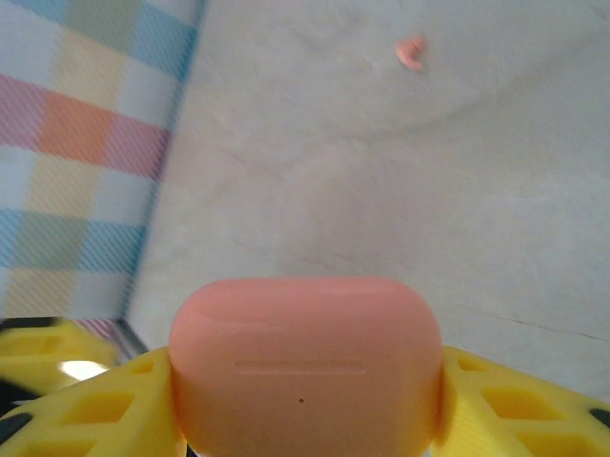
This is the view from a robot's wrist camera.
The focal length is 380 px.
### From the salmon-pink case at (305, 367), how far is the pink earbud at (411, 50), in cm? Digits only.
30.3

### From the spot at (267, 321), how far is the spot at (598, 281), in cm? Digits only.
22.1

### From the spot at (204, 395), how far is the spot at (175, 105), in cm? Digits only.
64.6

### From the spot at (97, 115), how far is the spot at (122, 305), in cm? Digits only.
32.6

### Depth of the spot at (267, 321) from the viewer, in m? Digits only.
0.073

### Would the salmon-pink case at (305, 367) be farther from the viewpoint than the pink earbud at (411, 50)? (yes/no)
No

